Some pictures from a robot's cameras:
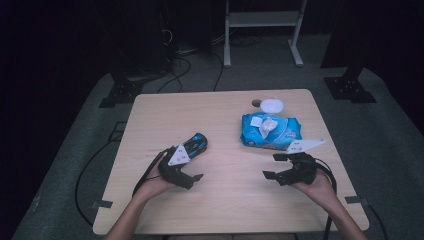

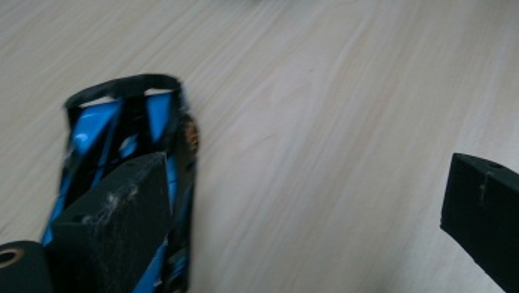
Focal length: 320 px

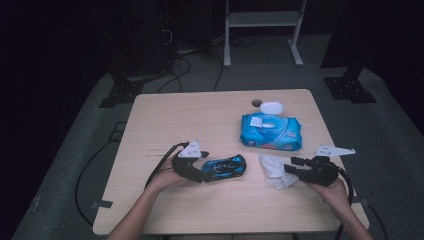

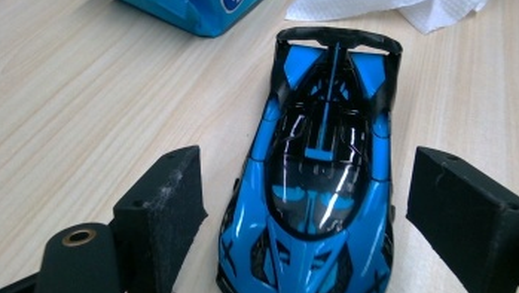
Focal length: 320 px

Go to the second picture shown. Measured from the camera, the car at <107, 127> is seventeen centimetres away.
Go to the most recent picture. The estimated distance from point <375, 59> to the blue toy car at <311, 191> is eight centimetres.
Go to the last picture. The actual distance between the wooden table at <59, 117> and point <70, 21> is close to ten centimetres.
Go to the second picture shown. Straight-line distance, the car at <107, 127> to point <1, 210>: nine centimetres.
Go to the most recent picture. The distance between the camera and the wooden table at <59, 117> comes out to twenty centimetres.
